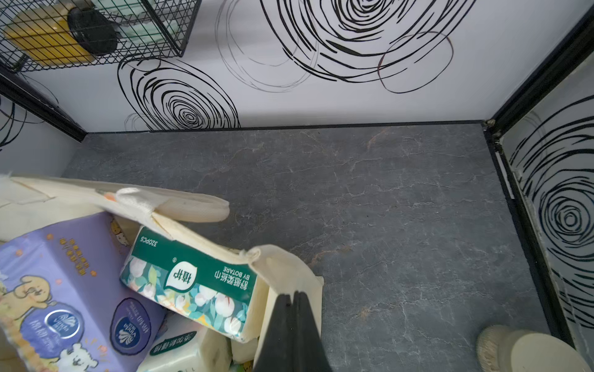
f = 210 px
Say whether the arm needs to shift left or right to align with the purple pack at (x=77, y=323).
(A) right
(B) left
B
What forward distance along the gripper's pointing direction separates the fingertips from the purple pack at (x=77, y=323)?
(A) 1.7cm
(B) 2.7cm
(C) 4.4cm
C
